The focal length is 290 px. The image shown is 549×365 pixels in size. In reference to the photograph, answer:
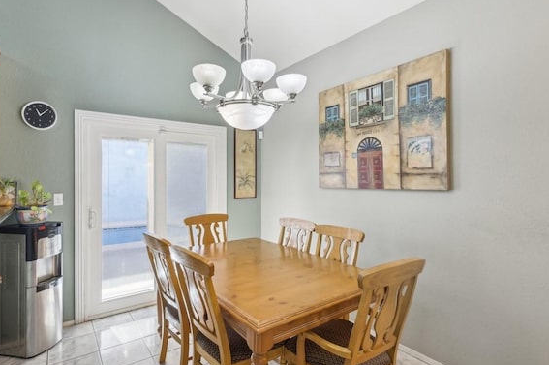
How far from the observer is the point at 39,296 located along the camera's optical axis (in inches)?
90.2

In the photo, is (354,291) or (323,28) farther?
(323,28)

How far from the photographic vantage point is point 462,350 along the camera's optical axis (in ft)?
6.95

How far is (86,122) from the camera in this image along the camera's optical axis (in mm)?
2791

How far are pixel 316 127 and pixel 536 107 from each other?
1.89m

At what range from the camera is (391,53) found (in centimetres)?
253

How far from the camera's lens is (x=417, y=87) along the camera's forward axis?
2.31 m

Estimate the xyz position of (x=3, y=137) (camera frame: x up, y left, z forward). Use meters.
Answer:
(0.39, 2.36, 2.43)

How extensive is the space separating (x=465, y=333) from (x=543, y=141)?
137 cm

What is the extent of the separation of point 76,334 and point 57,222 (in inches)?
41.3

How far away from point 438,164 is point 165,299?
2.26 m

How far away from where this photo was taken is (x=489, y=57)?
1957 mm

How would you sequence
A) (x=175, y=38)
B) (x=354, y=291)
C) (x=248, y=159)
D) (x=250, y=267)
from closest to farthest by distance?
(x=354, y=291), (x=250, y=267), (x=175, y=38), (x=248, y=159)

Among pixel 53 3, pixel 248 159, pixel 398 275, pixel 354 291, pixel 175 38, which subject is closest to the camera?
pixel 398 275

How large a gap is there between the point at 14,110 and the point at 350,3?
10.2 feet

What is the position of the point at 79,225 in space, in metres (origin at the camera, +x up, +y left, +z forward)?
(-0.42, 1.93, 2.80)

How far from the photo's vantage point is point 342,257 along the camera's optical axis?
2310mm

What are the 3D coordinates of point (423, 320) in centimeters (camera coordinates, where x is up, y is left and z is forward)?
(-109, -117, 235)

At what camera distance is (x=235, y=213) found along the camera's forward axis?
13.0ft

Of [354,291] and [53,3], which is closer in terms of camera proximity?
[354,291]

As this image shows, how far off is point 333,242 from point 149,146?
2264 mm

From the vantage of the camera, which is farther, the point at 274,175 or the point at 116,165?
the point at 274,175

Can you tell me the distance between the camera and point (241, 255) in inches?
92.9
